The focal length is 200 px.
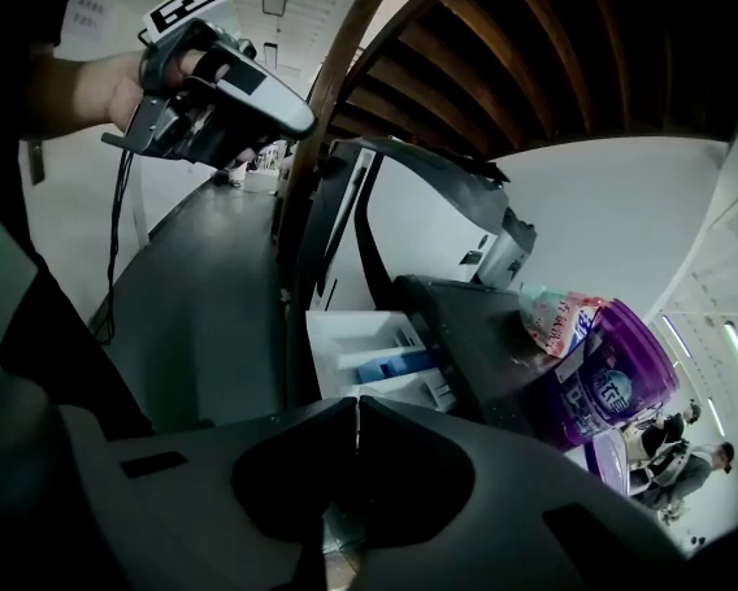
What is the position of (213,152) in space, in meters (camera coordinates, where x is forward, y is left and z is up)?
(0.125, 0.138, 0.132)

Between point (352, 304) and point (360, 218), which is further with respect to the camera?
point (352, 304)

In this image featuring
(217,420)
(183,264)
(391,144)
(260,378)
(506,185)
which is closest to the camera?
(391,144)

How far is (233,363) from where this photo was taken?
818mm

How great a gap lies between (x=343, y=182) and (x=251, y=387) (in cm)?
95.4

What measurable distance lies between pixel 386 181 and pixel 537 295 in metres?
0.462

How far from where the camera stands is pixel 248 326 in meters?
1.011

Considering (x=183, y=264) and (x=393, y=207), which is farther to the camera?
(x=183, y=264)

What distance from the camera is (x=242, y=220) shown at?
1.932m

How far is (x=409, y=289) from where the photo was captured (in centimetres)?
28.4

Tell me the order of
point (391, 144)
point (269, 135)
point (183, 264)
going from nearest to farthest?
point (269, 135) → point (391, 144) → point (183, 264)

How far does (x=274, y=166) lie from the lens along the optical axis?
3.570m

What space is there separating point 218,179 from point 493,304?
422.6 cm

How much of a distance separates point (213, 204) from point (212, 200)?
176mm

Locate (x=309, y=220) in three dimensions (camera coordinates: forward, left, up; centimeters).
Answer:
(82.1, 26.0, 33.8)

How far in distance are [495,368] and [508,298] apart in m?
0.351

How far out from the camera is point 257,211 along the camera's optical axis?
2252 mm

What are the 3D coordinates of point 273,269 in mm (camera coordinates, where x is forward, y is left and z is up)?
(1484, 774, 216)

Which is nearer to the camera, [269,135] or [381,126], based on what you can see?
[269,135]

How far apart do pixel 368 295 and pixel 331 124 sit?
143.6cm

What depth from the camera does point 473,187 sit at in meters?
0.435

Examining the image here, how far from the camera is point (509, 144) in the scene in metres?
1.116

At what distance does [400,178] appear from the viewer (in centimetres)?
47.0
